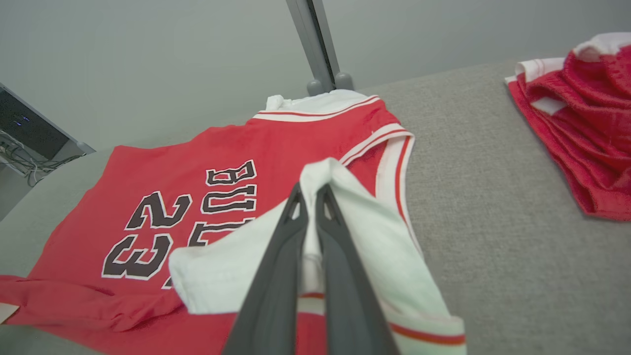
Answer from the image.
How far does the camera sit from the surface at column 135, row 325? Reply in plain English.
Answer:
Depth: 16.3 cm.
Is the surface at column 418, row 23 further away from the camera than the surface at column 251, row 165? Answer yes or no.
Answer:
yes
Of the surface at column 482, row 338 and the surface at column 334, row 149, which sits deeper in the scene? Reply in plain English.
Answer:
The farther one is the surface at column 334, row 149.
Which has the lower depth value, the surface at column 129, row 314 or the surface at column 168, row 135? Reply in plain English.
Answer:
The surface at column 129, row 314.
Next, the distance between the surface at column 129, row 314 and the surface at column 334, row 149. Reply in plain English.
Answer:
roughly 20.1 cm
